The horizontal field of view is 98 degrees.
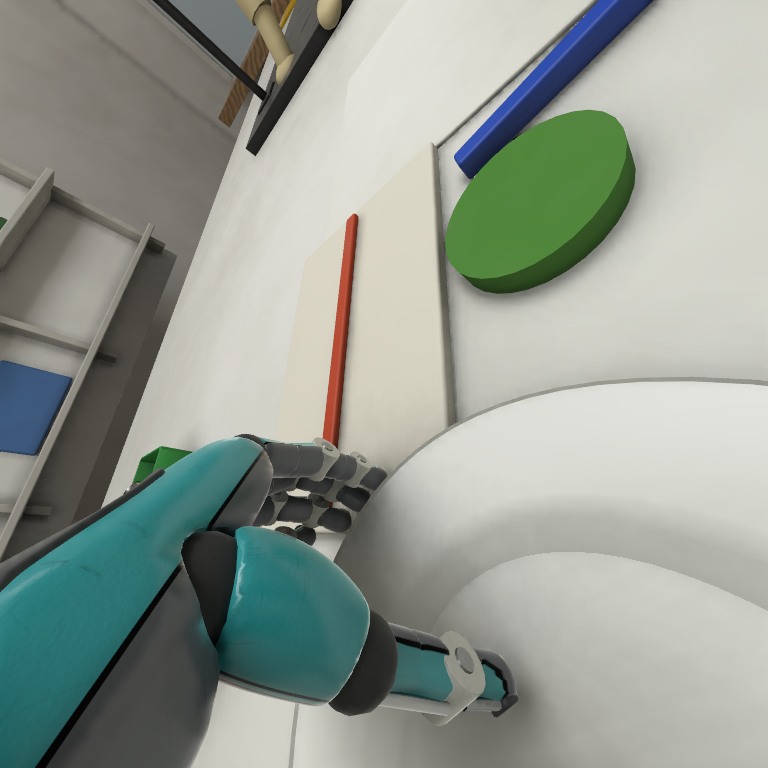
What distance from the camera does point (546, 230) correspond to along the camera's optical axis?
0.382ft

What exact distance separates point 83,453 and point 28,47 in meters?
2.601

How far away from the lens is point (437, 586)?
10.5 centimetres

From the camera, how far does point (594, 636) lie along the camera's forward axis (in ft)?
0.257

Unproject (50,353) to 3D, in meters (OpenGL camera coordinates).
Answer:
(-1.166, 0.107, -1.164)

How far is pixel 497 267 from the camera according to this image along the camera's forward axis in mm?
127

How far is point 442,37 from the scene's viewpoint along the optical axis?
251 mm

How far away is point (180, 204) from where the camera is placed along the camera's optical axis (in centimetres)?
236.6

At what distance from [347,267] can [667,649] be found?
214 millimetres

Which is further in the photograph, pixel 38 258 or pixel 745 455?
pixel 38 258

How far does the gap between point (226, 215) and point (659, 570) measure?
3.199 ft

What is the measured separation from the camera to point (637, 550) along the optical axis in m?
0.076

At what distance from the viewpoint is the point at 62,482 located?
109.3cm

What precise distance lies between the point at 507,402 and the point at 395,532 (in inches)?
2.32

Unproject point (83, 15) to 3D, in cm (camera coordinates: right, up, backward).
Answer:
(-199.8, 245.1, -221.3)

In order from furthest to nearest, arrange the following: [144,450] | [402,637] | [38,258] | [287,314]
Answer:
[38,258] > [144,450] > [287,314] > [402,637]

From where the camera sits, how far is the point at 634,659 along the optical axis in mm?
72

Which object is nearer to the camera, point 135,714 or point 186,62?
point 135,714

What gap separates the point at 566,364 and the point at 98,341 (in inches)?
58.69

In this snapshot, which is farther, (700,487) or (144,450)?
(144,450)

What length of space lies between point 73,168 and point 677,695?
9.757 feet

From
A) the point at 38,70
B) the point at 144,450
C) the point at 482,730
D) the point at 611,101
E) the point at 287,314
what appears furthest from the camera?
the point at 38,70

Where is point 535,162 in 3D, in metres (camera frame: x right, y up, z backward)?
(0.059, 0.087, -0.130)
